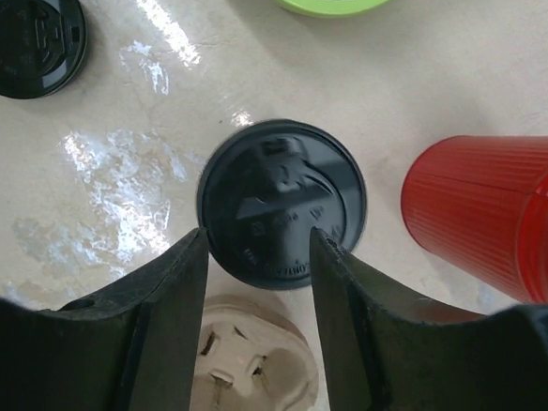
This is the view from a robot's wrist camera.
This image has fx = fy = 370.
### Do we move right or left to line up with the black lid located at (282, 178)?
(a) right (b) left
a

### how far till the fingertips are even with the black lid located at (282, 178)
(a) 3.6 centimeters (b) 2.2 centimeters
a

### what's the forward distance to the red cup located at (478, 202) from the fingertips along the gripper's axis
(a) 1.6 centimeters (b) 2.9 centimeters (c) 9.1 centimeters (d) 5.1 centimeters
d

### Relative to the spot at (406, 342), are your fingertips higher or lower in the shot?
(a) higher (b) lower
a

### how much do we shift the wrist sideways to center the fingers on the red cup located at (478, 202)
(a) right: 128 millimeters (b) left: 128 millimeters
a

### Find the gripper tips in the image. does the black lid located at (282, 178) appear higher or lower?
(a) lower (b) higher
b

